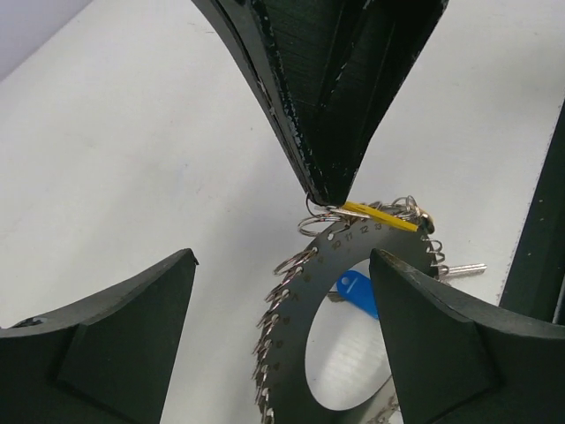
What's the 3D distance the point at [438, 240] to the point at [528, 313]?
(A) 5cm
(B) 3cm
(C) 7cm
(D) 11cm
C
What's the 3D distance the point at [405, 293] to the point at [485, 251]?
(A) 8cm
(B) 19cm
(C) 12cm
B
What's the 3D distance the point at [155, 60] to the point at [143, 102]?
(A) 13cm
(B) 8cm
B
